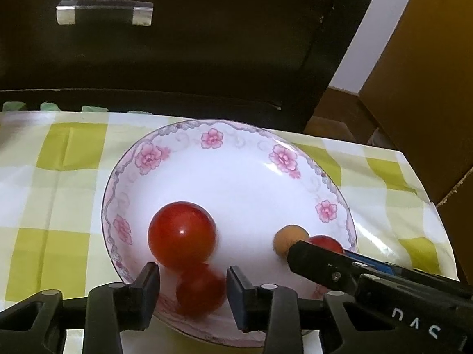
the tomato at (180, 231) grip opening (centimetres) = 4.1
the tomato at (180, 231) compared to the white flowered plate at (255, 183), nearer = tomato
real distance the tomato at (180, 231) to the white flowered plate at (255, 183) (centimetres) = 10.5
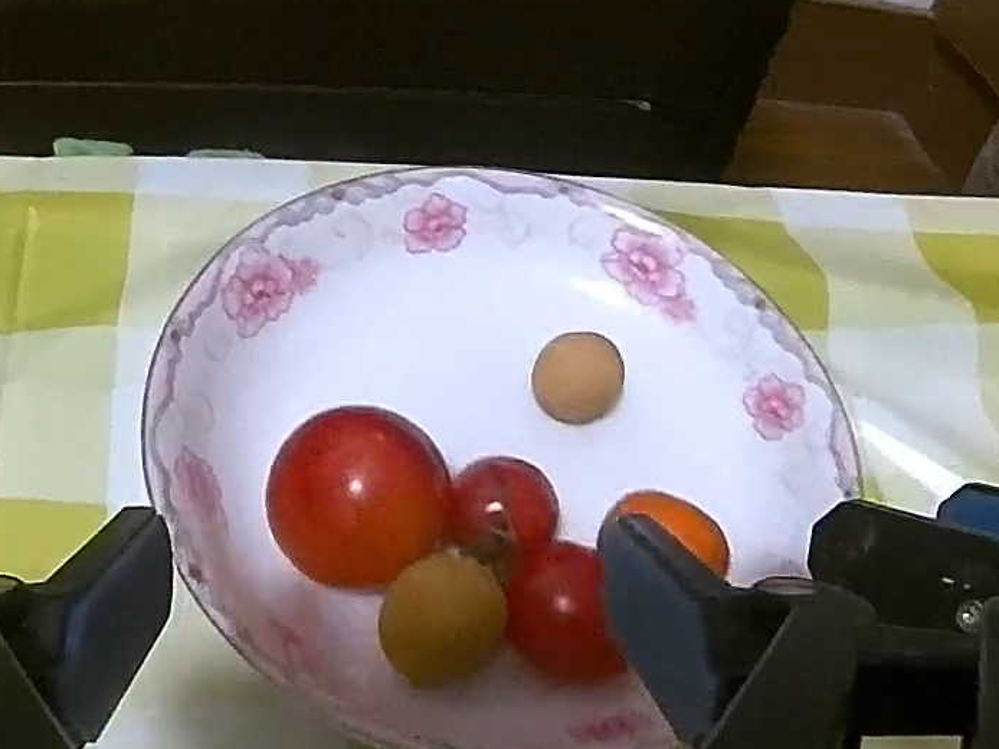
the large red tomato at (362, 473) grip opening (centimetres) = 4.1
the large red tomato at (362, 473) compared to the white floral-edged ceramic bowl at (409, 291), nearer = large red tomato
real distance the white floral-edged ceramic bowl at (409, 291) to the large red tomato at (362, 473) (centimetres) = 9.2
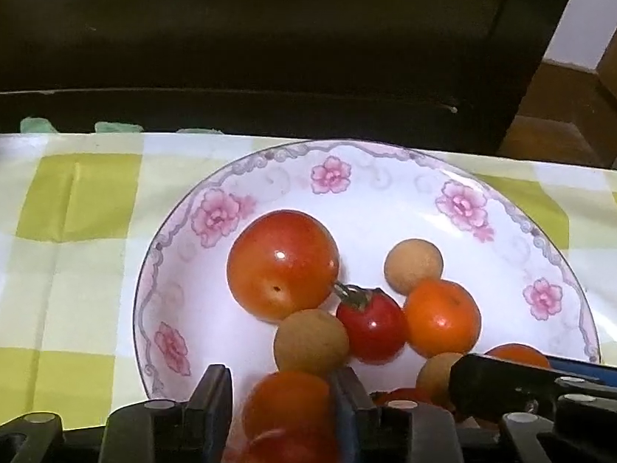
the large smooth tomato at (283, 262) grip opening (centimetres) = 4.3
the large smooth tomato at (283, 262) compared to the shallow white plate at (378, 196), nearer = large smooth tomato
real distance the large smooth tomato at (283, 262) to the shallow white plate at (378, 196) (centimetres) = 8.3
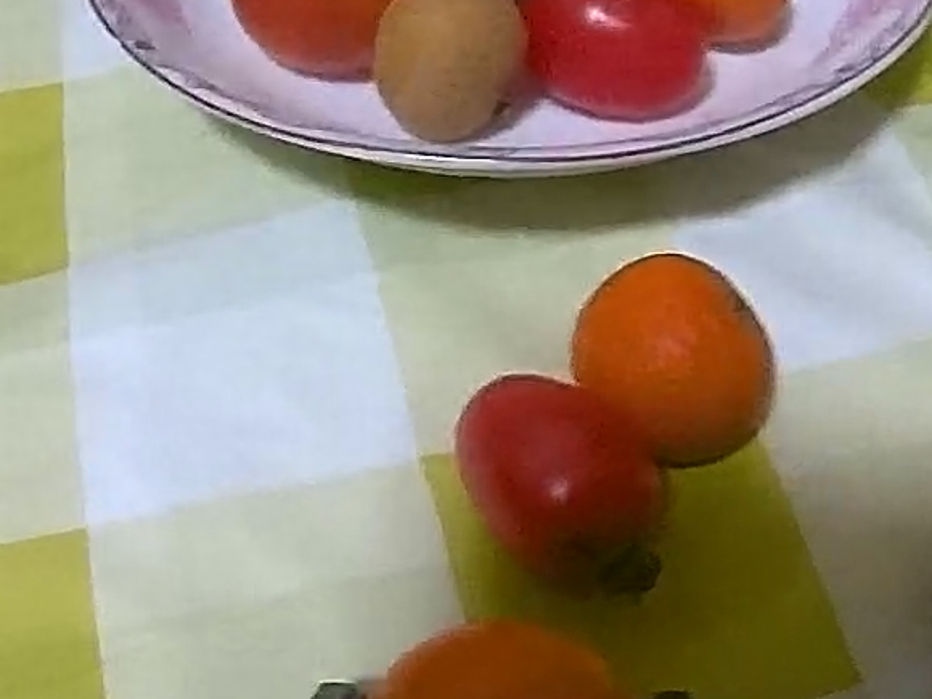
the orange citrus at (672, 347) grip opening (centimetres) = 3.4
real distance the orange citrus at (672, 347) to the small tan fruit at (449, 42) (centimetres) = 7.0
